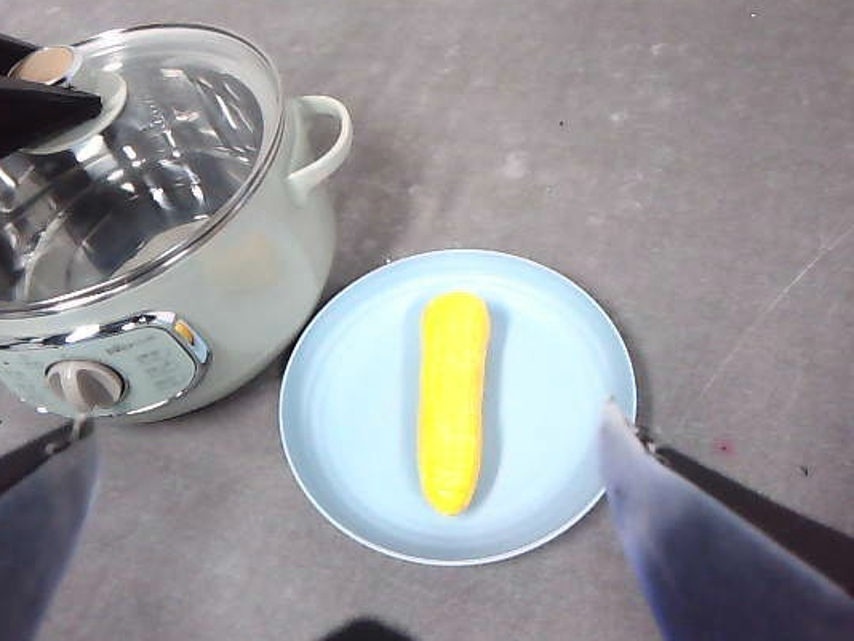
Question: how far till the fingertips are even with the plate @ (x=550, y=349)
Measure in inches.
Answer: 11 in

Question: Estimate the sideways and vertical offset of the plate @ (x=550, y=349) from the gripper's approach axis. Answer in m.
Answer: right 0.12 m, then down 0.11 m

